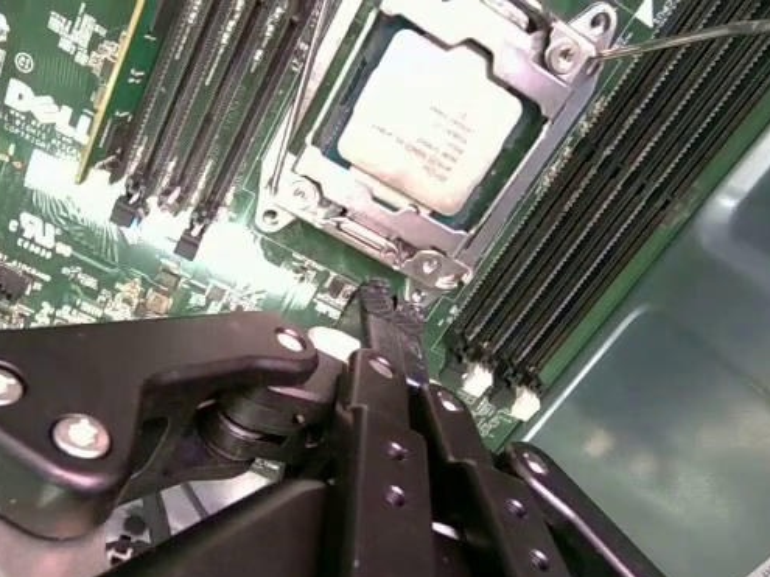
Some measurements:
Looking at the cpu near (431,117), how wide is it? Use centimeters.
Somewhere near 4.3 cm.
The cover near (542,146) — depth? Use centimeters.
Roughly 18.5 cm from the viewpoint.
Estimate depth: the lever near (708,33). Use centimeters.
Roughly 13.4 cm.
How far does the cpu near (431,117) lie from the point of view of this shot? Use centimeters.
I'd say 17.6 cm.
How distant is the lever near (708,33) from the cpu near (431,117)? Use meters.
I get 0.068 m.
